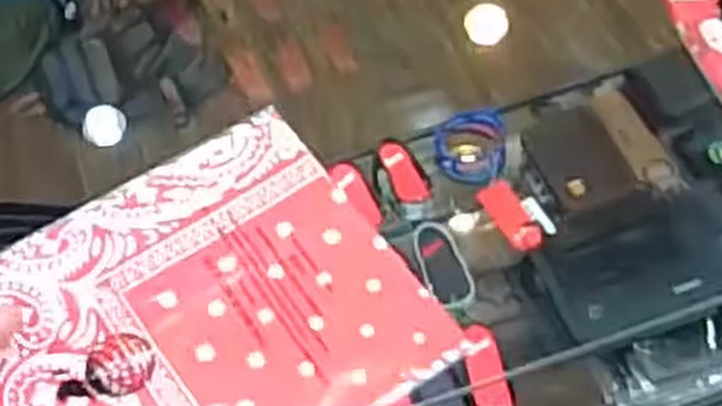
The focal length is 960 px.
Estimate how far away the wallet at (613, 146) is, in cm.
89.9
